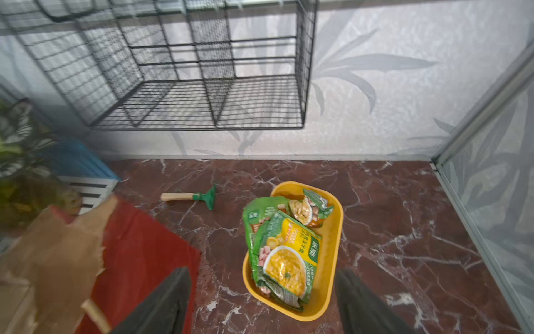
### Could you work out the 3D offset from the gripper's fingertips to the packet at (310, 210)? Three numbers please, in centimetres, along the camera axes: x right, y up, z backward.
(10.8, -3.5, -31.4)

